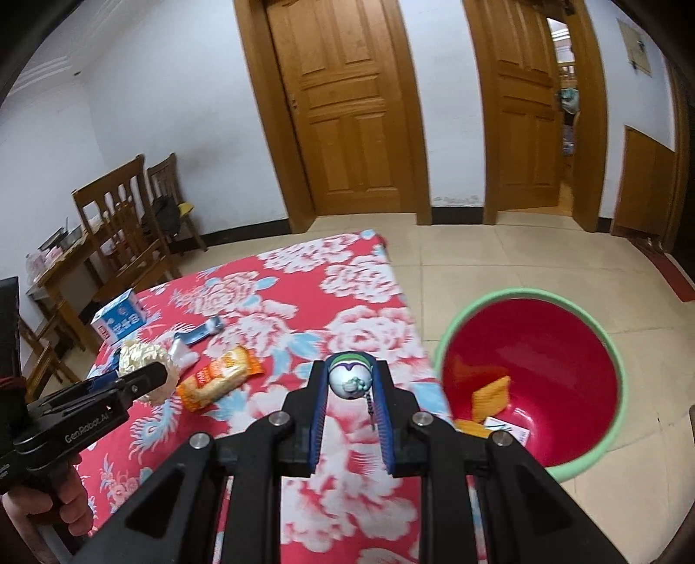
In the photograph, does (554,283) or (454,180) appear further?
(454,180)

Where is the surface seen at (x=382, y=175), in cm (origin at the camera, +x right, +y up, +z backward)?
(23.7, 88.2, -170.8)

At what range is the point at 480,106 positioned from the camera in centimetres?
105.7

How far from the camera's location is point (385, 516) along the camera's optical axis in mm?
139

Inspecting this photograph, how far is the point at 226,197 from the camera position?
1790mm

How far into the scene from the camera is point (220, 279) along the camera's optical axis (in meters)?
0.441

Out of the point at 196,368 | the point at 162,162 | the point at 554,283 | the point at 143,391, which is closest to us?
the point at 143,391

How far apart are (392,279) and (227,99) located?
5.995ft

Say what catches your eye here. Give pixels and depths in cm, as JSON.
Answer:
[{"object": "snack wrapper", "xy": [219, 377], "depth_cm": 24.1}, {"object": "green cap", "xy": [351, 377], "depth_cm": 10.7}]

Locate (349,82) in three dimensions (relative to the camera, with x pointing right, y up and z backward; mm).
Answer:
(6, 1428, -1300)

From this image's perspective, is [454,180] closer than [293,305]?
No

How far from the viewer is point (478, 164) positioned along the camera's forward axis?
1.303 m

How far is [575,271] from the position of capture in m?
1.044

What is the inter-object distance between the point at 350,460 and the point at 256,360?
14.9cm

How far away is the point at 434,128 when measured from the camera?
1.224m

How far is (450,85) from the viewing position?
1.022 metres

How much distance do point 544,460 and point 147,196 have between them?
5.300 ft

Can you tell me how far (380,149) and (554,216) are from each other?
1.425m
